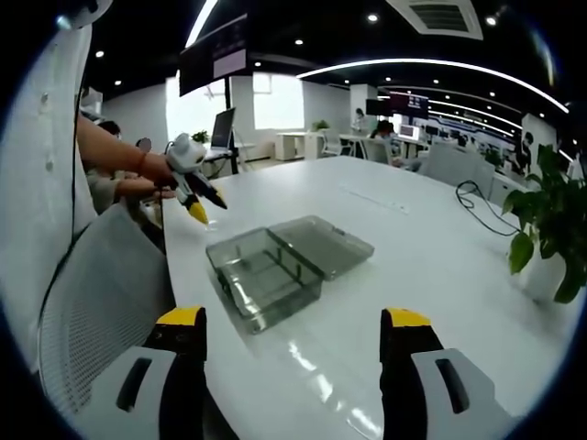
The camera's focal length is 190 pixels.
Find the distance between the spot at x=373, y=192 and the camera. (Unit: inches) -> about 24.9 in
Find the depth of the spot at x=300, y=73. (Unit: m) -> about 4.590 m
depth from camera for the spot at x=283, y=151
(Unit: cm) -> about 478.0 cm
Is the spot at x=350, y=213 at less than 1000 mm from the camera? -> yes
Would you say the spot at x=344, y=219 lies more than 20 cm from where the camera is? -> yes
